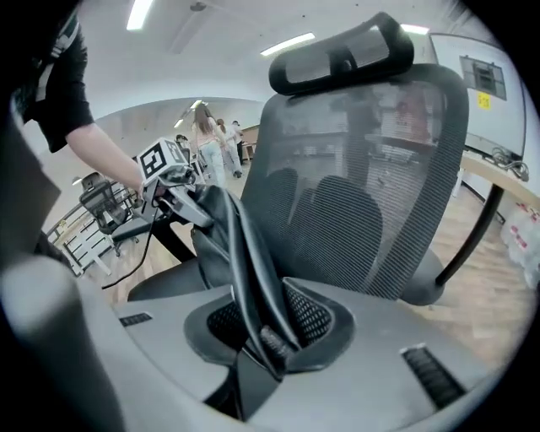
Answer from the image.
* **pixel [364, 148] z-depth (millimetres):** 166
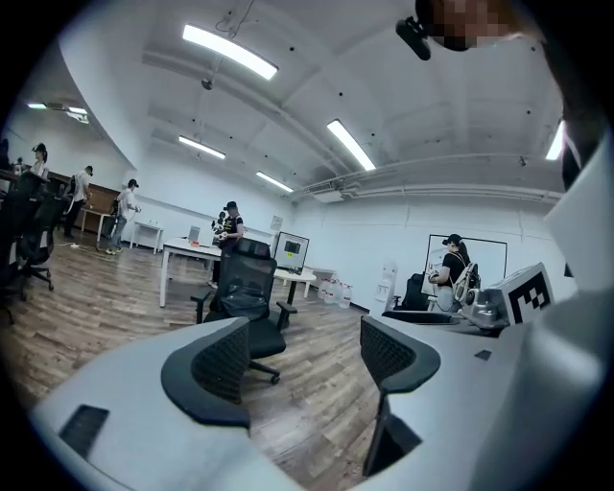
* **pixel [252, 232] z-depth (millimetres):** 5254
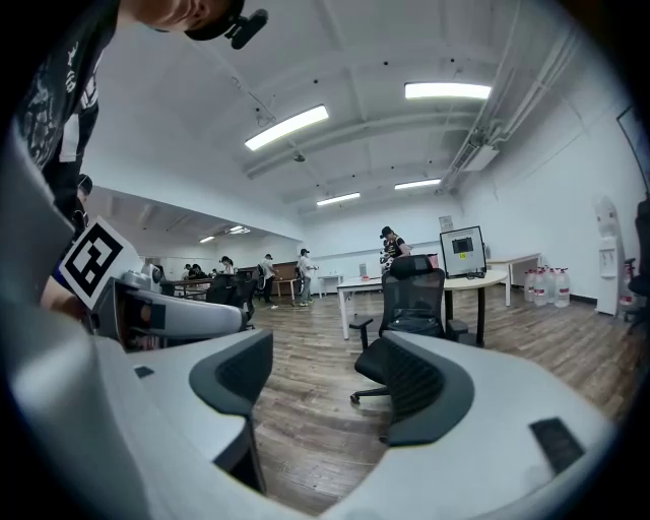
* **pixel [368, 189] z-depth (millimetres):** 4651
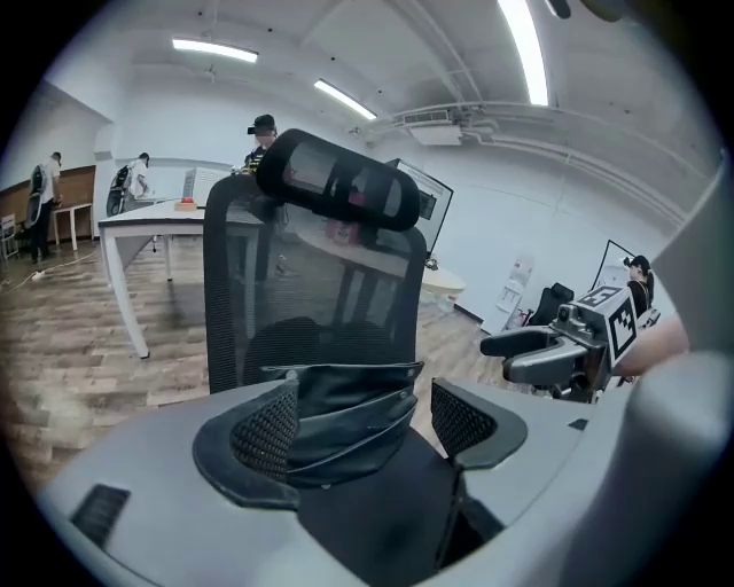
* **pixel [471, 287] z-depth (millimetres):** 2644
